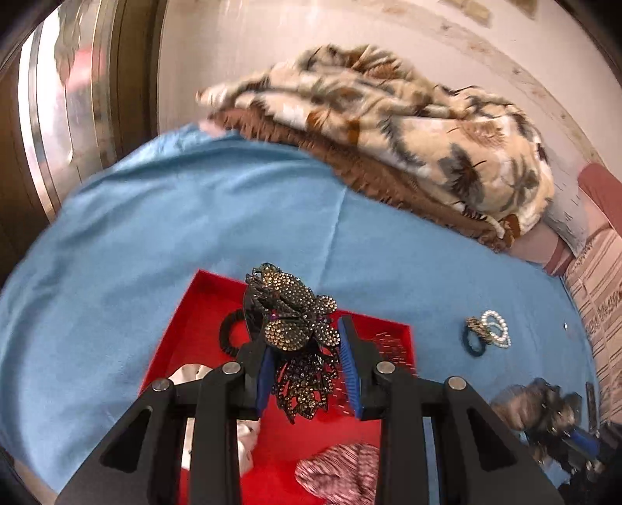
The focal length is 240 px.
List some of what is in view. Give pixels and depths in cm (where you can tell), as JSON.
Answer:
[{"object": "plaid scrunchie", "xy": [342, 470]}, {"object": "rhinestone butterfly clip", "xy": [296, 323], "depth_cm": 10.6}, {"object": "blue sheet", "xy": [163, 241], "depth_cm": 27.5}, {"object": "striped cushion", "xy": [599, 280]}, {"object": "red tray", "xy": [187, 311], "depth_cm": 20.6}, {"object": "black hair tie", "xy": [226, 333]}]

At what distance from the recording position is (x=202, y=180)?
38.7 cm

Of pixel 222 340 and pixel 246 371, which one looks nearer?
pixel 246 371

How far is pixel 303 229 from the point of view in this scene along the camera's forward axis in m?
0.36

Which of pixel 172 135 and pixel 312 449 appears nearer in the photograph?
pixel 312 449

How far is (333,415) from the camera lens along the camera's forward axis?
0.608 feet

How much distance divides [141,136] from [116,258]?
2.599ft

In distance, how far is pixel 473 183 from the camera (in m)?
0.40

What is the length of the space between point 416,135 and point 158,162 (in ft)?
1.70

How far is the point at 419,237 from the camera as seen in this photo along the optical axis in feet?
1.43

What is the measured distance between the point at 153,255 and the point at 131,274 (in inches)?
1.56

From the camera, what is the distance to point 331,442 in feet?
0.55

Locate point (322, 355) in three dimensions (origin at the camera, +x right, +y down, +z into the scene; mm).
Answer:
(6, 45, 106)

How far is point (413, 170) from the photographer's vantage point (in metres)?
0.43

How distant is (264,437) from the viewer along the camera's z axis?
15.7 centimetres

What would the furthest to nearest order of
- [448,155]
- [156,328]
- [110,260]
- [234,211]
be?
[448,155] > [234,211] > [110,260] > [156,328]

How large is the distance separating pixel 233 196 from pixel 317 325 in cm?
33.1

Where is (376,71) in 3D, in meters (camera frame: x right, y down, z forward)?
(0.193, -0.544, 0.508)
